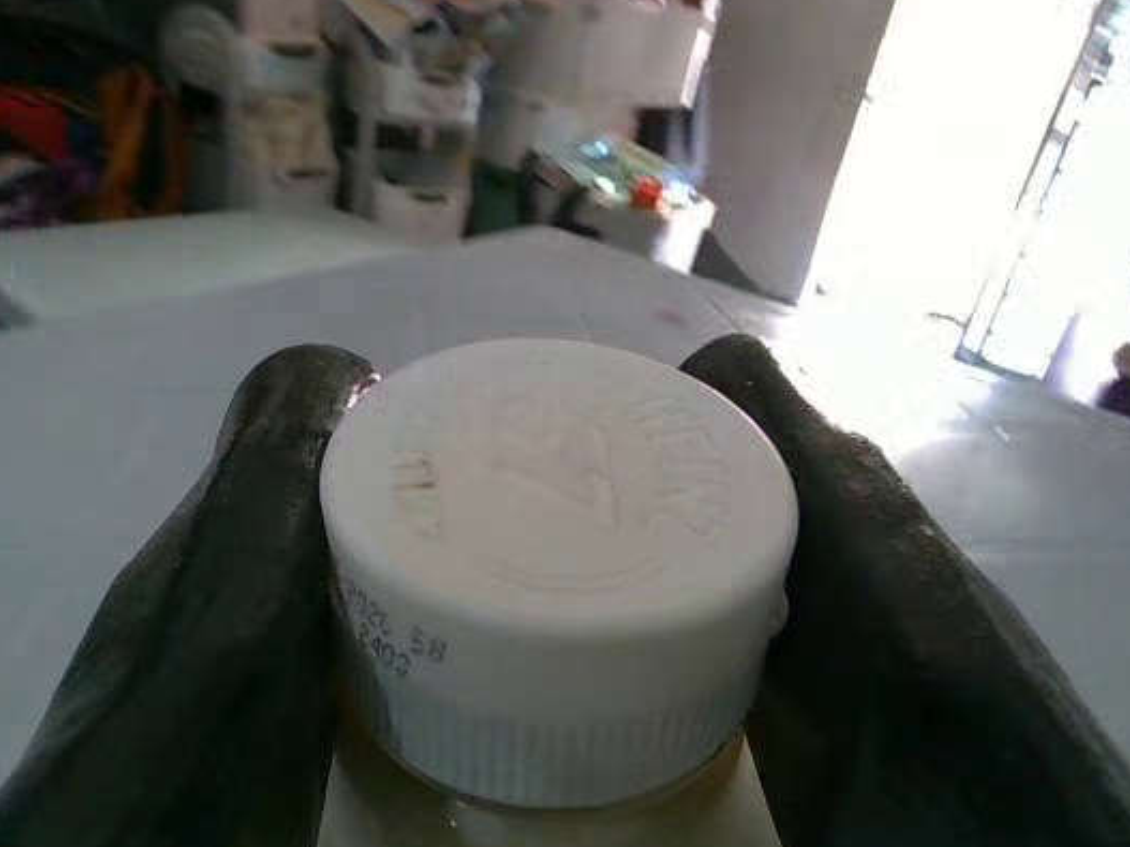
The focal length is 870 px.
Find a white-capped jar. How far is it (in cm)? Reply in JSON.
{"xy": [556, 560], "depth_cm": 5.9}
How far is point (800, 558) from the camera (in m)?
0.066
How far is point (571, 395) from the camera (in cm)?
7.5
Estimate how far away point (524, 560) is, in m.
0.059
